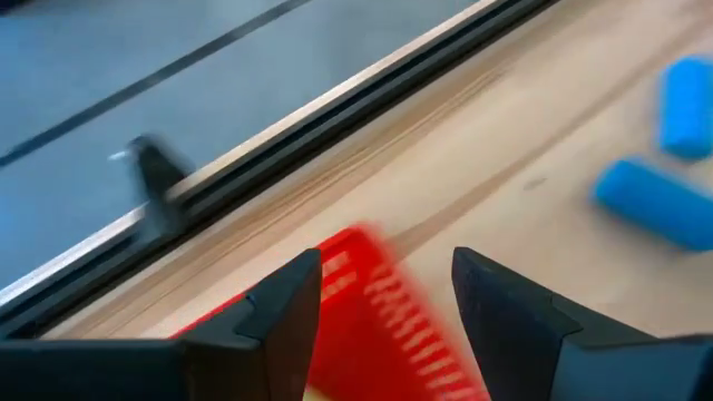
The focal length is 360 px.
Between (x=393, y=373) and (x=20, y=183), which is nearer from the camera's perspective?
(x=393, y=373)

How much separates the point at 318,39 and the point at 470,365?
164.1cm

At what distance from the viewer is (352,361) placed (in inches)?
7.78

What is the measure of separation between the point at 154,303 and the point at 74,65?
1.99m

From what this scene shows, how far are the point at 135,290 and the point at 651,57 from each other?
0.40m

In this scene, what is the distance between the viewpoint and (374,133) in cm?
26.3

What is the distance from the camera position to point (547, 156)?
0.24 m

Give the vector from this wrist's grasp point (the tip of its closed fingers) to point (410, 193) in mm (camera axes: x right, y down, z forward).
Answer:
(24, -26, 131)

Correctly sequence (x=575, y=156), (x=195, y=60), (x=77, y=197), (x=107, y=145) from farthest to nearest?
(x=195, y=60), (x=107, y=145), (x=77, y=197), (x=575, y=156)

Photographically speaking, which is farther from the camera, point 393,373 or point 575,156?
point 575,156

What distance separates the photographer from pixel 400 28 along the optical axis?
1.58 metres

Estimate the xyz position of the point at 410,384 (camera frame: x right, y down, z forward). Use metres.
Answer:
(0.027, 0.096, 0.190)

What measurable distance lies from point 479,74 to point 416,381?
223 millimetres

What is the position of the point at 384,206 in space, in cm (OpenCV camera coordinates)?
(1.7, 0.2, 23.8)

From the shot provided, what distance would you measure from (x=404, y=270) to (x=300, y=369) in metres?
0.14

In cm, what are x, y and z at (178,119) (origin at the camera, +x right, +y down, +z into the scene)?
(-73.0, -34.1, 145.6)

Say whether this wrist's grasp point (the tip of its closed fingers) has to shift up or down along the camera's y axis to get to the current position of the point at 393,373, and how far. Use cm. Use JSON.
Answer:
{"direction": "down", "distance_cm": 7.2}

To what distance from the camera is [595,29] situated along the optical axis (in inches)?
11.36

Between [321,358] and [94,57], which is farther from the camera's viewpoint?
[94,57]

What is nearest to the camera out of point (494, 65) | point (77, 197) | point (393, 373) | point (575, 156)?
point (393, 373)

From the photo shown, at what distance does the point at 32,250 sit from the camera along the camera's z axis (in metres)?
1.25

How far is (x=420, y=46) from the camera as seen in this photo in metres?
0.27

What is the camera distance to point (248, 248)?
23.3cm

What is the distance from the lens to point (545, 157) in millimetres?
243

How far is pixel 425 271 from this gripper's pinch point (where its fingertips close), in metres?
0.11

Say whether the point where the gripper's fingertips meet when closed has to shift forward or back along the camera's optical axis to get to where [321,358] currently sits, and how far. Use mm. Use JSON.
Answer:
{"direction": "forward", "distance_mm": 90}

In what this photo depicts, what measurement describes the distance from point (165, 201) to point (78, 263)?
65 mm
